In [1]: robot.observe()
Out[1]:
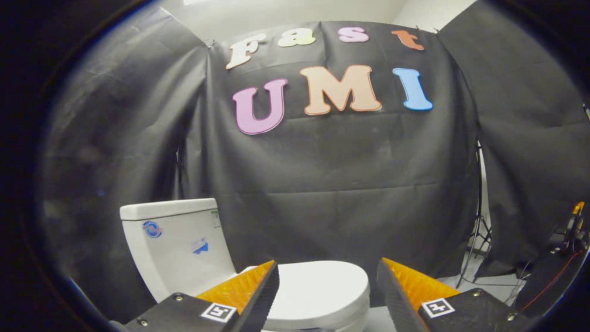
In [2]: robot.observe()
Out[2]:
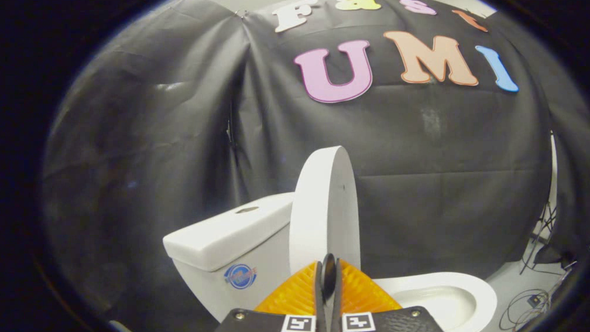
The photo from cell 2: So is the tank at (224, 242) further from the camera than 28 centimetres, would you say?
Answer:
no
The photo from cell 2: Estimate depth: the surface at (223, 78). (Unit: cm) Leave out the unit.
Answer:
62.3
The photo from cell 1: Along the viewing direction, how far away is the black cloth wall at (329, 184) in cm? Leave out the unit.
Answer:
77.3
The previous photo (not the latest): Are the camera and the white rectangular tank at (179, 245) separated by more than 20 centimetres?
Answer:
yes
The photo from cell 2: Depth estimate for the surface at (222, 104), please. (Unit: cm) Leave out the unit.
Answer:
62.2
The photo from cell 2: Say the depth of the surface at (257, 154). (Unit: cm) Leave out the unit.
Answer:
67.6
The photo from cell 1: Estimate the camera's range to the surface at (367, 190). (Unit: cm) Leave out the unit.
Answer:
72.6
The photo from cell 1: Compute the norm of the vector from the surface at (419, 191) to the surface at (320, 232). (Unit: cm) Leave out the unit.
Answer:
46.5
